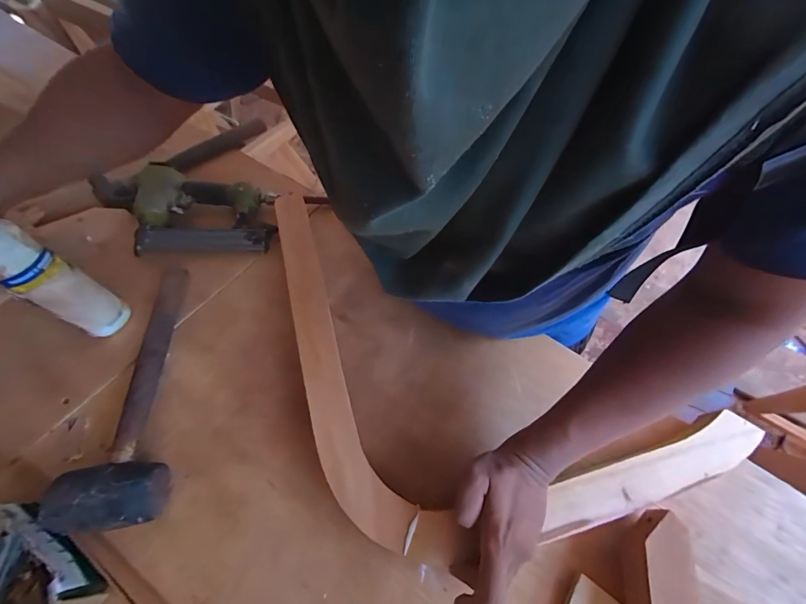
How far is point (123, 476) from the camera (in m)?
0.40
